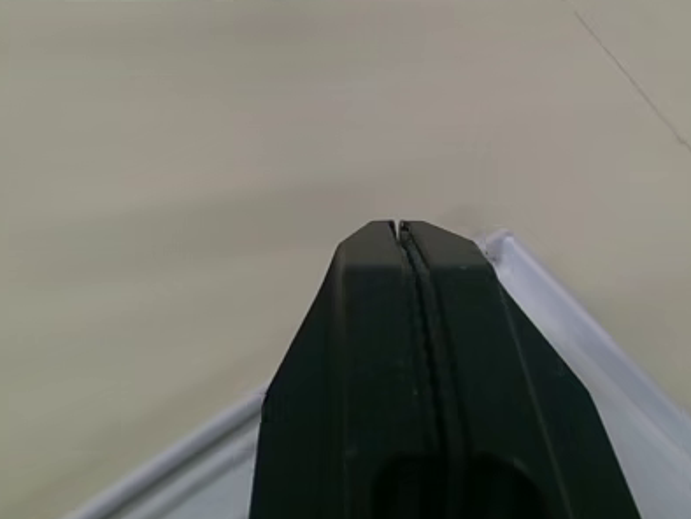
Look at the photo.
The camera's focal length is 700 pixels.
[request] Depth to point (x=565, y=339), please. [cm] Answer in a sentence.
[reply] The camera is 18.2 cm from point (x=565, y=339).
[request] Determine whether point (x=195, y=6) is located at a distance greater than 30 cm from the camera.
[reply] Nope.
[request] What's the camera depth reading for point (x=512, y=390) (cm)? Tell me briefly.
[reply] Somewhere near 6.4 cm.
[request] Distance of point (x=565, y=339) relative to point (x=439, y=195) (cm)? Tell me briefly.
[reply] Straight line: 5.2 cm.
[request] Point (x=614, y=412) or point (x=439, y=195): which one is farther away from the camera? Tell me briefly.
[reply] Looks like point (x=439, y=195).
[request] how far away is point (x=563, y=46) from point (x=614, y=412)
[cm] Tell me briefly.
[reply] Roughly 14.1 cm in a straight line.
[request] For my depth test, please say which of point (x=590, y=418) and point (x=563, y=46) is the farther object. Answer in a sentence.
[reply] That would be point (x=563, y=46).
